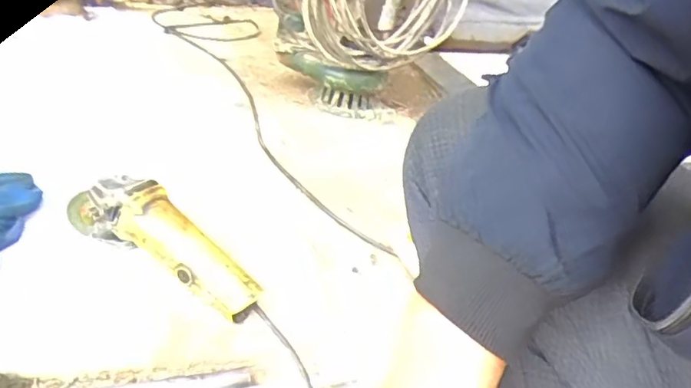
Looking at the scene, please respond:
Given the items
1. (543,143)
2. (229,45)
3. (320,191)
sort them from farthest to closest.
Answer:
(229,45) > (320,191) > (543,143)

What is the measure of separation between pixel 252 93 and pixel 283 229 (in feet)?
1.871

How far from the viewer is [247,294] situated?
2.257 ft

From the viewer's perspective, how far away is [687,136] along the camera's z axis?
305mm

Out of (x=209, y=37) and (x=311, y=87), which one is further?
(x=209, y=37)

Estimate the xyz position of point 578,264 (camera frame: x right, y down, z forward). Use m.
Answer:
(0.118, 0.036, 0.288)

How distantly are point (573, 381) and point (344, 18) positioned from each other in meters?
1.049

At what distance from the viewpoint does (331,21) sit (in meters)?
1.347

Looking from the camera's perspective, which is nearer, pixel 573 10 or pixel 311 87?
pixel 573 10

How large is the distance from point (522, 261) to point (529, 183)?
0.131ft

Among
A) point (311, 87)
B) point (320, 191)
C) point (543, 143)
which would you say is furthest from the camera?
point (311, 87)

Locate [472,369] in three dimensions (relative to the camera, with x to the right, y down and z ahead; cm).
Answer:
(6.4, 8.9, 28.7)

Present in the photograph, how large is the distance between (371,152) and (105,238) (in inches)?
23.58

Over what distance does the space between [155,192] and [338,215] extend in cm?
33.8

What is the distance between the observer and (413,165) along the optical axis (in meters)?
0.433

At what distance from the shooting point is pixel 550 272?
284 mm

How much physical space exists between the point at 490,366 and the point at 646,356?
0.113 m

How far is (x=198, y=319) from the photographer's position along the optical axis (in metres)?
0.693

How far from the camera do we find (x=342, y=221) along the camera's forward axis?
96.1 cm

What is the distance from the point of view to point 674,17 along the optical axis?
0.859 feet

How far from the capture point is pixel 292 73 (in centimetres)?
155.7

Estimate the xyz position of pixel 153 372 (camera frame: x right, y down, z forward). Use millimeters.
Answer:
(-240, 224, 714)

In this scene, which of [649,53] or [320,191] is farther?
[320,191]
